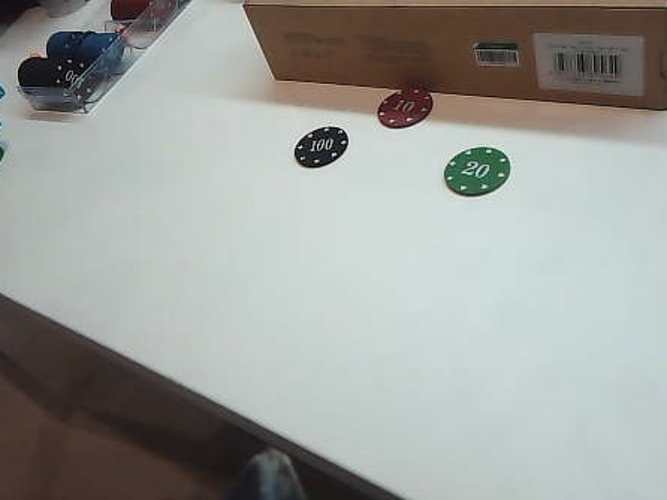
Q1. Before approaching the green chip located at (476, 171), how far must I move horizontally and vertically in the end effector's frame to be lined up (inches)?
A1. 3.4 in right, then 4.4 in down

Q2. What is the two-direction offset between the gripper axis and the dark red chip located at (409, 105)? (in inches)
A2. 2.1 in right, then 4.1 in down

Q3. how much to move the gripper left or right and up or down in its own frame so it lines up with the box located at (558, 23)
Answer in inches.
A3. 5.0 in right, then 1.3 in down

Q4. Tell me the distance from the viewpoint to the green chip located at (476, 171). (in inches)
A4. about 15.7 in

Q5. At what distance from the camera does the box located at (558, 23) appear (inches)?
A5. about 15.0 in

